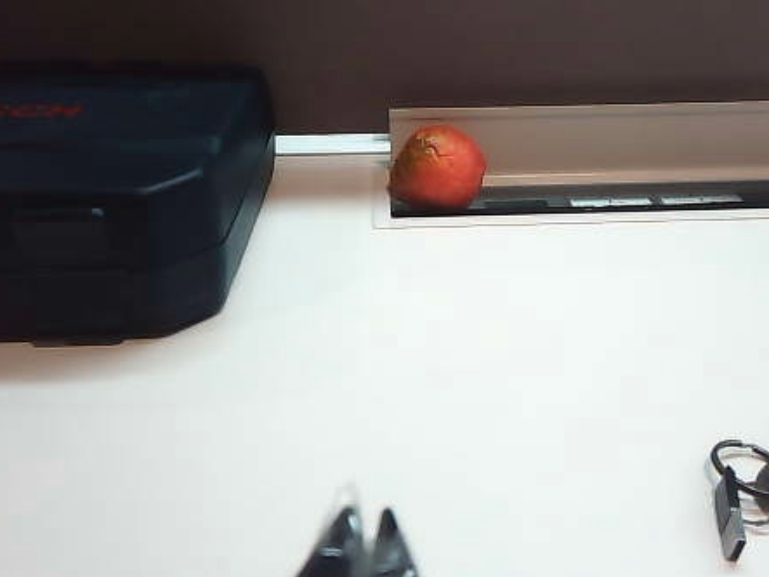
Question: How far across, left or right, is the dark navy box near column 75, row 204 from the jaws? A rough figure will do.
Answer: Left by 179 mm

Question: What's the remaining forward stroke to the dark navy box? A rough figure will do.
Answer: Approx. 291 mm

